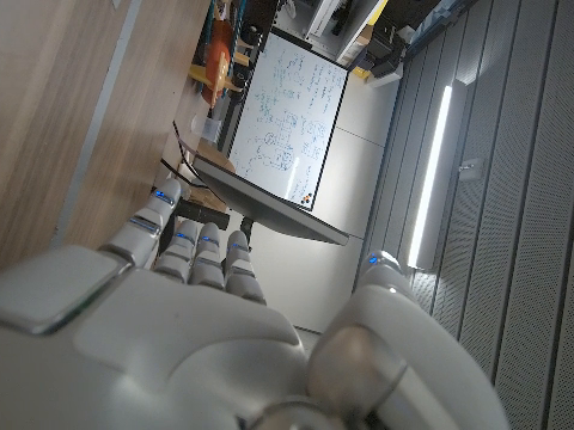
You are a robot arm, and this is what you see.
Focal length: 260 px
Estimate the real-world distance between point 340,63 and point 501,283. Use a full sentence. Answer: Between point 340,63 and point 501,283, the distance is 6.4 ft.
Estimate the real-world distance between point 550,153 and point 31,157. Use a full sentence. Answer: Between point 550,153 and point 31,157, the distance is 6.1 ft.
Estimate the real-world distance between point 287,32 and point 330,251. Use a full sentence. Answer: Between point 287,32 and point 330,251, the distance is 5.7 ft.
What's the camera depth reading for point 31,157? Use a full sentence. Answer: The z-distance from the camera to point 31,157 is 0.5 ft.
Depth of point 340,63 from the viewer? Use a full sentence. Answer: Point 340,63 lies at roughly 7.9 ft from the camera.
How far away does point 501,283 sit from the point where this was shot? Use a full sentence. Answer: From the look of it, point 501,283 is 4.6 ft from the camera.
Which is further into the scene, point 266,61 or point 550,153? Use a full sentence. Answer: Of point 266,61 and point 550,153, the one farther from the camera is point 266,61.
Camera-to-point 330,251 range? Use a full sentence. Answer: Point 330,251 is at a depth of 8.2 ft.
